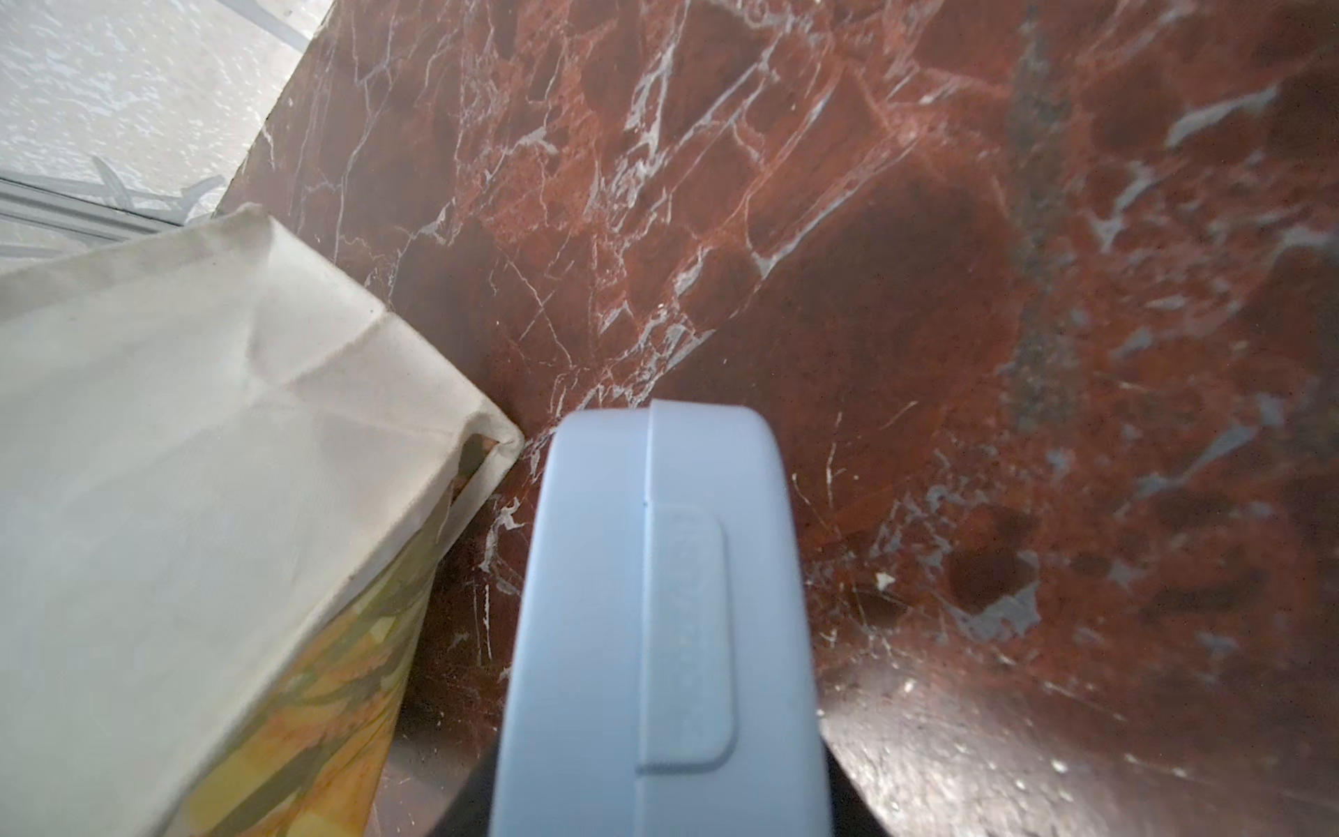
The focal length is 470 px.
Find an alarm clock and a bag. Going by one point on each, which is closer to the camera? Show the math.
Alarm clock: at (653, 615), depth ≈ 6.1 cm
Bag: at (183, 472), depth ≈ 12.9 cm
Depths: 6.1 < 12.9
Answer: alarm clock
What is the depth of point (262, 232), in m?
0.19
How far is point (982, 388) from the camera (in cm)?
11.3
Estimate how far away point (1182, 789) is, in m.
0.09
